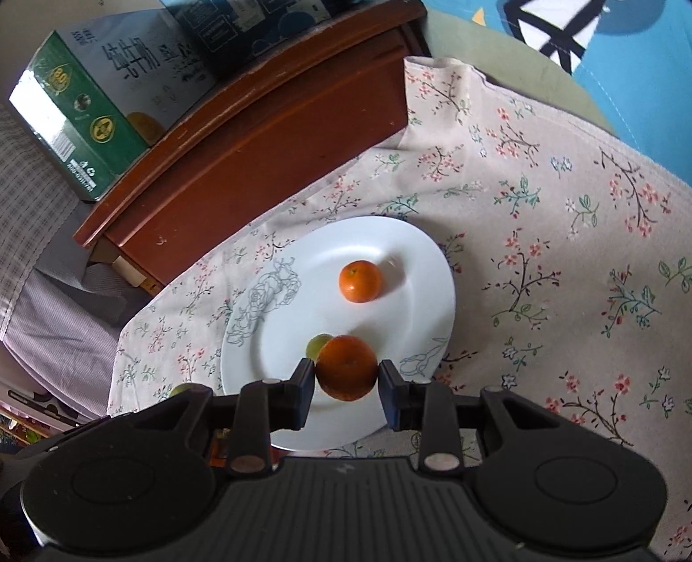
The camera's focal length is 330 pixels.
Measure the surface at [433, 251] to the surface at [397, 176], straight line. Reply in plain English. Around 0.124 m, point to point.
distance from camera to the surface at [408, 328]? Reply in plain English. Looks like 0.222 m.
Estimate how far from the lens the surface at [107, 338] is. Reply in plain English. Close to 0.519 m.
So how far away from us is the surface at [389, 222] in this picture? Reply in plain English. 0.280 m, roughly.
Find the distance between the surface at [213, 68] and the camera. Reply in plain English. 0.467 m from the camera.
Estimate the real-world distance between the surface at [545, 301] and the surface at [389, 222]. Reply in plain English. About 0.145 m, straight-line.
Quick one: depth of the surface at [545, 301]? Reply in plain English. Somewhere near 0.187 m.
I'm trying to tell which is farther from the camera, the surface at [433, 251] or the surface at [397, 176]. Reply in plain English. The surface at [397, 176] is further away.
